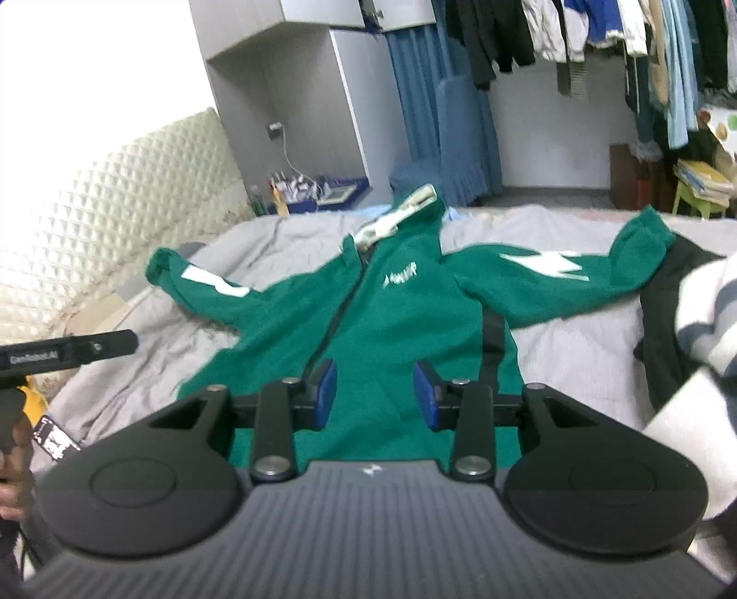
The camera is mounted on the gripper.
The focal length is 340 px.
Operator: Which one is closer to the lens, the point at (x=651, y=273) or the point at (x=245, y=39), in this image? Answer in a sentence.
Robot: The point at (x=651, y=273) is closest.
Operator: Can you tell how far the point at (x=489, y=180) is from the camera? Tell me briefly.
Robot: Maybe 209.5 centimetres.
Operator: Could you estimate how far the point at (x=363, y=73) is from the camera? Tell me briefly.
Robot: About 162.9 centimetres.
